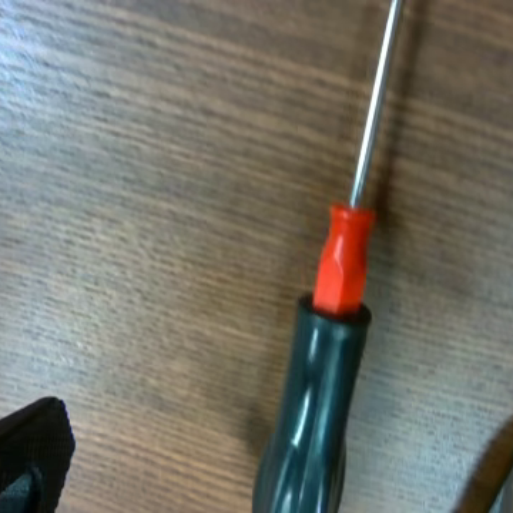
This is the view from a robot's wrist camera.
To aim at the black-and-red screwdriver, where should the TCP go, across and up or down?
2 mm to the right; 22 mm down

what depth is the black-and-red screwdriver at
approximately 112 mm

